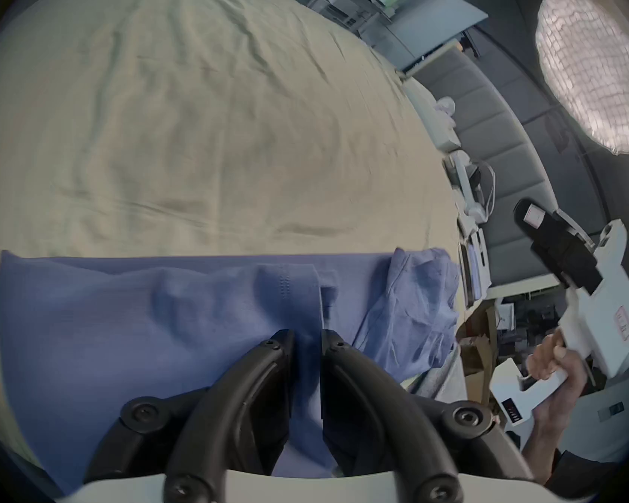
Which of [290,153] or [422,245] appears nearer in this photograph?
[290,153]

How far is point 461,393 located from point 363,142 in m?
0.484

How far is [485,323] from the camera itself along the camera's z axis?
1336mm

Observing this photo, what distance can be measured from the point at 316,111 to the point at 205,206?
199 millimetres

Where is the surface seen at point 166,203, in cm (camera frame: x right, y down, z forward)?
(-9.7, -3.0, 11.5)

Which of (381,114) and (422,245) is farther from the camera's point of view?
(381,114)

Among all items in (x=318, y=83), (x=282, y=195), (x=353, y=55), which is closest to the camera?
(x=282, y=195)

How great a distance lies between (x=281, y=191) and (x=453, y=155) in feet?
2.194

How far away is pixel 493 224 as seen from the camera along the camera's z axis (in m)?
0.594

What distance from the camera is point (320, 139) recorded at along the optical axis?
8.79 inches

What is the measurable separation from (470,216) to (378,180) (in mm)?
447

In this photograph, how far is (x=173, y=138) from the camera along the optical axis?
12.3cm

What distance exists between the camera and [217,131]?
147mm

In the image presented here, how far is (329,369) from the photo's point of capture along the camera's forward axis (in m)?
0.077

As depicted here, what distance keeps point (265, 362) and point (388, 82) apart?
78.4 centimetres

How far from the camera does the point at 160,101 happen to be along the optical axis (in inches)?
4.61

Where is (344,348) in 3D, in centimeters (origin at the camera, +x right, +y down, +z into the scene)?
(1.3, 4.1, 8.4)

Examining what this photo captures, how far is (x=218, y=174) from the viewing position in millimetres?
142

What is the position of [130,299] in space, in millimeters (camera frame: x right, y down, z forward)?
(-100, 28, 85)

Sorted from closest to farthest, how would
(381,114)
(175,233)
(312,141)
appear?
1. (175,233)
2. (312,141)
3. (381,114)

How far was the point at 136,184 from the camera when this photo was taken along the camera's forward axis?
0.337 feet

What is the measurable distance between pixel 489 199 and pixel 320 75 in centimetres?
65.5

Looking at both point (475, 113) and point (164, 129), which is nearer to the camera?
point (164, 129)
